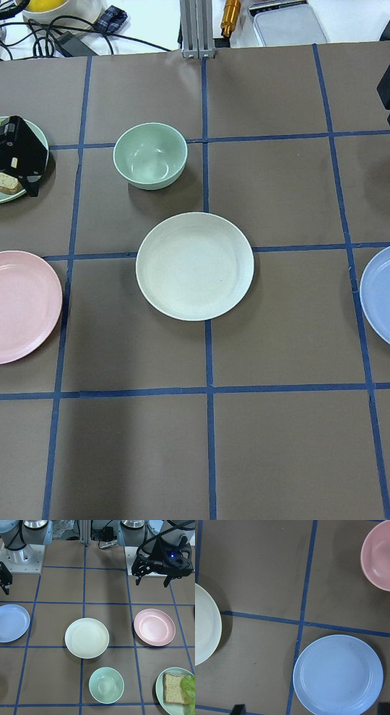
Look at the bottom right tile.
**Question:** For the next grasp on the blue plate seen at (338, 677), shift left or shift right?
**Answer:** right

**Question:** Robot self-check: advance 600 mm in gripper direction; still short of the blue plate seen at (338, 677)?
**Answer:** no

